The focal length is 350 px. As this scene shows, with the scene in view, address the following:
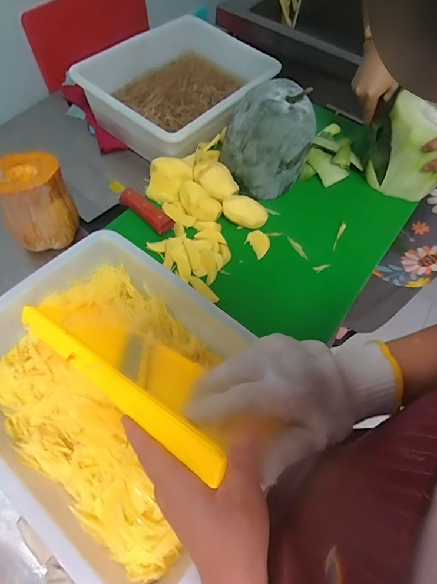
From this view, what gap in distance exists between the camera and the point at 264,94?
58.4 centimetres

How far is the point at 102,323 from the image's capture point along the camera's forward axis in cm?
43.7

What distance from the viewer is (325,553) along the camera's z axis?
0.792 ft

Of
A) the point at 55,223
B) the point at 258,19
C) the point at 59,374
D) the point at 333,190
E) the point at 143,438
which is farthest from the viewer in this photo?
the point at 258,19

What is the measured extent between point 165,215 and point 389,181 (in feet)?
1.409

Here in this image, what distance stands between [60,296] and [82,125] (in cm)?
48.6

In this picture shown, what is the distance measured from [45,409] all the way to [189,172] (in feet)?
1.499

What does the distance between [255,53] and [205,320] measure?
665mm

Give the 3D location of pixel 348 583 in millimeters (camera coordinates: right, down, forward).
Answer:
(72, 160, 193)

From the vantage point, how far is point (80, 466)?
1.258 ft

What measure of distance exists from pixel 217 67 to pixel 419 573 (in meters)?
0.947

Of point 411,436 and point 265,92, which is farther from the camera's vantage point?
point 265,92

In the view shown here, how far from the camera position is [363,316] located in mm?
1246

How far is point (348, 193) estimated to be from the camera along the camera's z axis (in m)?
0.707

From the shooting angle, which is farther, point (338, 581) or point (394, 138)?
point (394, 138)

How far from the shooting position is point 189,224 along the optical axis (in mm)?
619

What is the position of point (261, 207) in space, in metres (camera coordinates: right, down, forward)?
(0.076, -0.148, 0.623)

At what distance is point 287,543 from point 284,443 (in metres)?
0.182

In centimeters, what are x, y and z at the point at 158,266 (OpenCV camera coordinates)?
(-7.8, -3.3, 46.1)

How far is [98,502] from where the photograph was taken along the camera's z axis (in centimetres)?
36.8

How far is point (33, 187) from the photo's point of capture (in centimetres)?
48.9

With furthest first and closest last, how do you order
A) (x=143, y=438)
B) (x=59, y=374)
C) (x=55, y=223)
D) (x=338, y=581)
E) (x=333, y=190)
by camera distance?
(x=333, y=190) → (x=55, y=223) → (x=59, y=374) → (x=143, y=438) → (x=338, y=581)

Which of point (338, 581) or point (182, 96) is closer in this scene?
point (338, 581)
